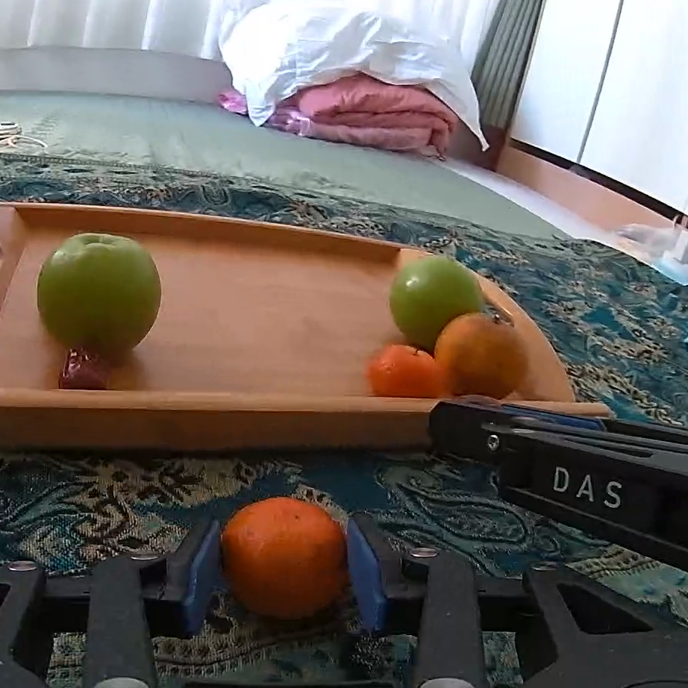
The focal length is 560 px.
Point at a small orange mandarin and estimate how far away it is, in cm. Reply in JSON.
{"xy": [285, 557], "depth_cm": 13.3}
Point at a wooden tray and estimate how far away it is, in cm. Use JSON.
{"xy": [142, 415], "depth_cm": 20.4}
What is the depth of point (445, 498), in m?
0.237
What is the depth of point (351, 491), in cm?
22.8
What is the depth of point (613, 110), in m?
1.185
